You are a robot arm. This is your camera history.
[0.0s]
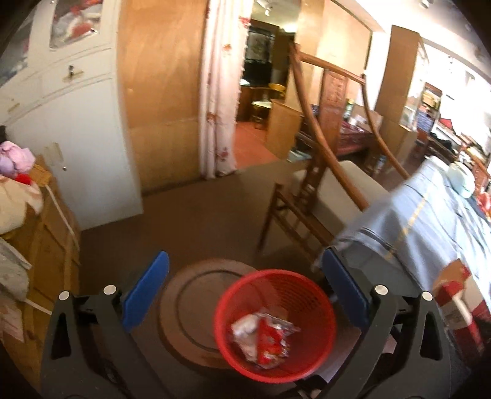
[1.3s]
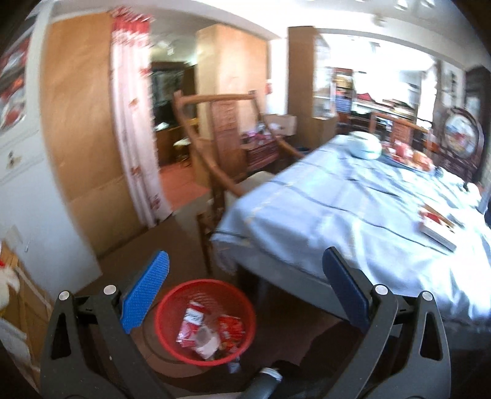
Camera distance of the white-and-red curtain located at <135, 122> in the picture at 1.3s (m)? 1.178 meters
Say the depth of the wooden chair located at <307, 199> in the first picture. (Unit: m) 0.635 meters
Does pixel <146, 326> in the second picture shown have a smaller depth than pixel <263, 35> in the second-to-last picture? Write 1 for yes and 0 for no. 1
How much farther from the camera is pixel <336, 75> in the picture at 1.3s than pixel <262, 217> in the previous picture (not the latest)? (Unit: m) 2.920 meters
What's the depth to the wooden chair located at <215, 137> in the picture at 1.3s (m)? 0.844 meters
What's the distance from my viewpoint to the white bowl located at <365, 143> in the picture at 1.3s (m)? 0.563 meters
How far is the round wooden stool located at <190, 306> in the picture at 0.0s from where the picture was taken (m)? 0.397 meters
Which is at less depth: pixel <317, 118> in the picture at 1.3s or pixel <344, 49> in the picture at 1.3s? Pixel <317, 118> in the picture at 1.3s
